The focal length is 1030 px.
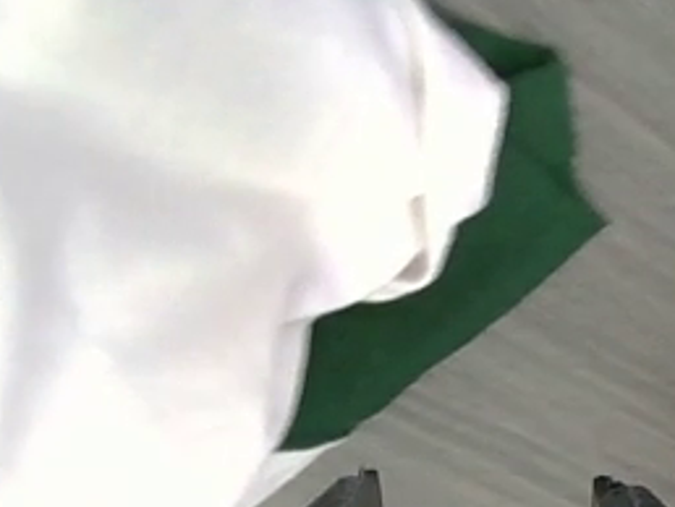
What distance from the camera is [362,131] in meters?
0.23

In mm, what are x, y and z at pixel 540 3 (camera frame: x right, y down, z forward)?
(56, -68, 285)

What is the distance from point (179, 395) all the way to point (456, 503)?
0.347 ft

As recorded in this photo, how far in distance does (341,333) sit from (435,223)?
0.126 feet

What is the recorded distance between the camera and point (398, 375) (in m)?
0.27

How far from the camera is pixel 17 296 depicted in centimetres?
20.4

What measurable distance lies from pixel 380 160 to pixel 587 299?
9.7 cm

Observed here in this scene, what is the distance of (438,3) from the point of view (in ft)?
0.91

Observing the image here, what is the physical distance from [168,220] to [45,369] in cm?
3.8

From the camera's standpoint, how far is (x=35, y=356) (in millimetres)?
205

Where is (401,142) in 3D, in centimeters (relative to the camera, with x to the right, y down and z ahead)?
(1.5, -2.4, 23.0)

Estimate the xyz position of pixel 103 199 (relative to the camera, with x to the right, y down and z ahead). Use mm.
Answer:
(-45, -10, 213)

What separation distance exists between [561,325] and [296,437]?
8.8cm

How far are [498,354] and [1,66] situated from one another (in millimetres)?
148

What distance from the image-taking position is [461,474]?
0.29 metres

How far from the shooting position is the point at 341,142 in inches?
8.95

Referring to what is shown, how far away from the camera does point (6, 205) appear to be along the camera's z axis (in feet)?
0.67

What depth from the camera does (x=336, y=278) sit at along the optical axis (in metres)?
0.23
